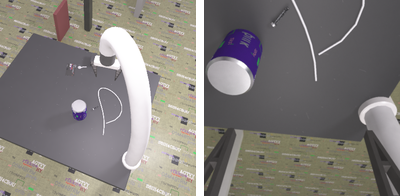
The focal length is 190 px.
please estimate depth for the spot at (395,23)
I need it in cm. A rough figure will do. Just the number.
35
distance from camera to the bolt at (279,17) (cm)? A rough figure will do. Just the number.
33
What's the 3D distance the spot at (264,12) to the bolt at (279,17) (cm)? A rough figure will do. Just the number.
3
Estimate the true distance between the spot at (294,49) and the can at (235,62). I need it in cm. A rough figure will do. Just the number.
14
